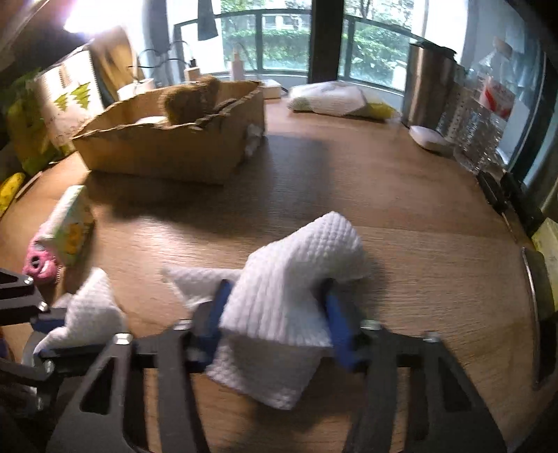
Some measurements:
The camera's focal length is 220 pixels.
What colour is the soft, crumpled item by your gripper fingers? White
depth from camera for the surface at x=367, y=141 Looking through the camera, the surface at x=367, y=141 is about 24.8 cm away.
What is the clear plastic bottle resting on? The clear plastic bottle is on the table.
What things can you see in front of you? Wooden table, open box, crumpled white cloth or tissue, clear bottle, dark metallic container, windows
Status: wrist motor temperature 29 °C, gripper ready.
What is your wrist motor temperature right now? My wrist motor temperature is 29 °C.
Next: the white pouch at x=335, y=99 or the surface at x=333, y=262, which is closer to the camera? Comparing how far the white pouch at x=335, y=99 and the surface at x=333, y=262 are from the camera, the nearer is the surface at x=333, y=262.
